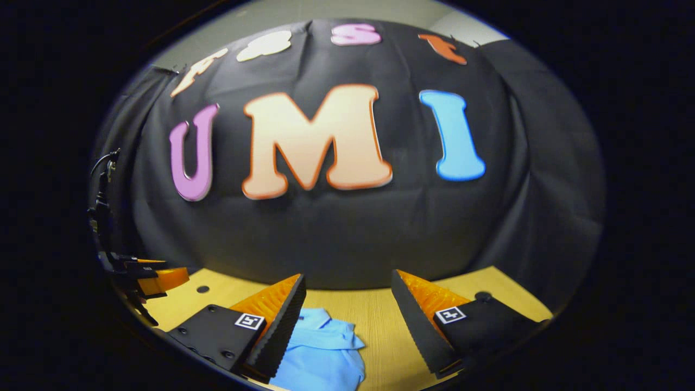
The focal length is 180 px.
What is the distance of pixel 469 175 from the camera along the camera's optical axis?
37.9 centimetres

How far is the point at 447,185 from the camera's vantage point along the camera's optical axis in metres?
0.383

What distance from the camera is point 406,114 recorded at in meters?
0.377

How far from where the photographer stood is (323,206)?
1.259ft

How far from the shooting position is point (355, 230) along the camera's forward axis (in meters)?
0.393

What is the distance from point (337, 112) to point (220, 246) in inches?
21.22

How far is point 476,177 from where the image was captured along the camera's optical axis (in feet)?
1.243

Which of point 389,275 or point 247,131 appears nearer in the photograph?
point 247,131

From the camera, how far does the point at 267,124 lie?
354 millimetres

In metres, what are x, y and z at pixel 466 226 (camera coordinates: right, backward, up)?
(0.327, -0.395, -0.082)

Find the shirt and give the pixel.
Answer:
[320, 353]

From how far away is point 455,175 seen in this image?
38.0 centimetres

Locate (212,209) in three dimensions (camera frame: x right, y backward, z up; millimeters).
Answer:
(-395, -390, -31)

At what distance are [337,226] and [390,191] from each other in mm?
149

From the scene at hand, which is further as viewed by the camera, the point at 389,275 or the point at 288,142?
the point at 389,275

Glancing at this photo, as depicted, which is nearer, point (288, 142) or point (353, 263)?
point (288, 142)

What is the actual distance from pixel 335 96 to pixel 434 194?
370 mm

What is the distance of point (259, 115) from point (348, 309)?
595mm
